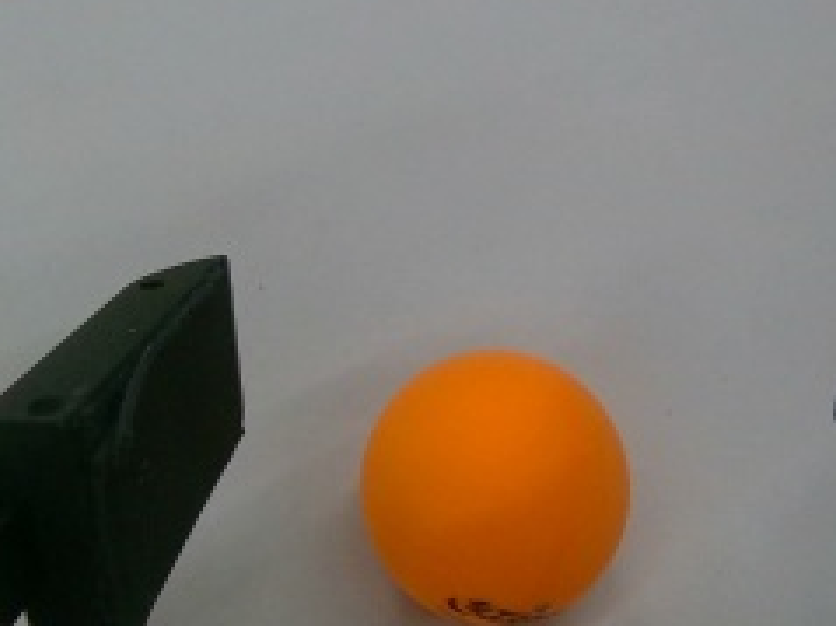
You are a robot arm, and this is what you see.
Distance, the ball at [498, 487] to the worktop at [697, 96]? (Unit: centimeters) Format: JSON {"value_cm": 14.2}
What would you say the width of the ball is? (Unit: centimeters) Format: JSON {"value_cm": 3.8}
